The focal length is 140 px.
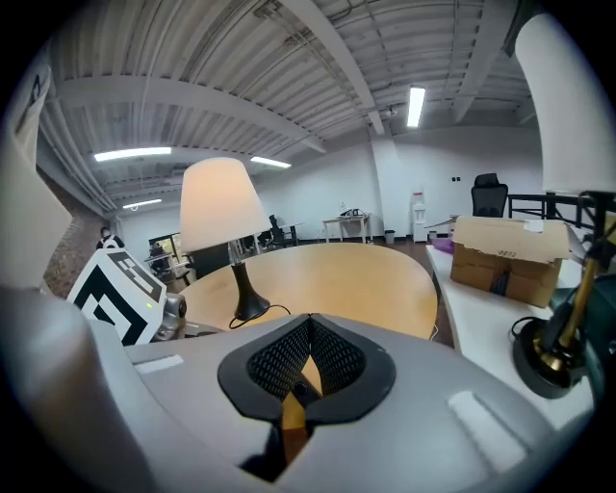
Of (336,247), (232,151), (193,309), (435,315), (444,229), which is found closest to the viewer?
(435,315)

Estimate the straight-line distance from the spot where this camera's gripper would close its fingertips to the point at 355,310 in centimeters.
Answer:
24.5

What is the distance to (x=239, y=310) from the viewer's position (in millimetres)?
325

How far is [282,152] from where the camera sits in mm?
4076

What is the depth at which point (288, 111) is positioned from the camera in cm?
223.1

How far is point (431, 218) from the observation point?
2.967 m

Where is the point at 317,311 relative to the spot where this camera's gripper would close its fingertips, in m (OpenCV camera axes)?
(0.022, 0.112, 0.215)

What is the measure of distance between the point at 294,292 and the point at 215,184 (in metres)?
0.350

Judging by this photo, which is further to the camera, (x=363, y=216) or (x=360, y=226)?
(x=360, y=226)

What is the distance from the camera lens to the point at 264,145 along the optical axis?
3.468m

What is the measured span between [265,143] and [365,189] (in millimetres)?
2978

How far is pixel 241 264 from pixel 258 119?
2.797 m

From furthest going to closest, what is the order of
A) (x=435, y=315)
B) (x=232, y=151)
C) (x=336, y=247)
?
(x=232, y=151) → (x=336, y=247) → (x=435, y=315)

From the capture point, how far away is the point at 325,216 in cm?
448.9

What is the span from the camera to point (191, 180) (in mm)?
221

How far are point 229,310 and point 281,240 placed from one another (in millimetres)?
2917

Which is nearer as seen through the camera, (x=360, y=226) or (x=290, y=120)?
(x=290, y=120)

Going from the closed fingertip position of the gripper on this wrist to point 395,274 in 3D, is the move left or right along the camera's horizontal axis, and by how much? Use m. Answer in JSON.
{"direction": "right", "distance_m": 0.273}

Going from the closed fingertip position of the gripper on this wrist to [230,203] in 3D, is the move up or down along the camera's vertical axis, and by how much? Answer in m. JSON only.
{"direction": "up", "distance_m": 0.122}

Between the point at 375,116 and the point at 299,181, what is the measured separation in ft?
9.832

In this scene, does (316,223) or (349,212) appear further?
(316,223)

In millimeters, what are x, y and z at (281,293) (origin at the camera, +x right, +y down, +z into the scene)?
(-91, 161, 432)

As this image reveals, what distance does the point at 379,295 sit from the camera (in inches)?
13.24

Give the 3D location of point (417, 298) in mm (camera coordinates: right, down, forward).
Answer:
(252, 134, 286)

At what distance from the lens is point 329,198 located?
427.6 centimetres

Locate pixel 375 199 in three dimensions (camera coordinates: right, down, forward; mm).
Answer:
(1753, -1119, 3647)
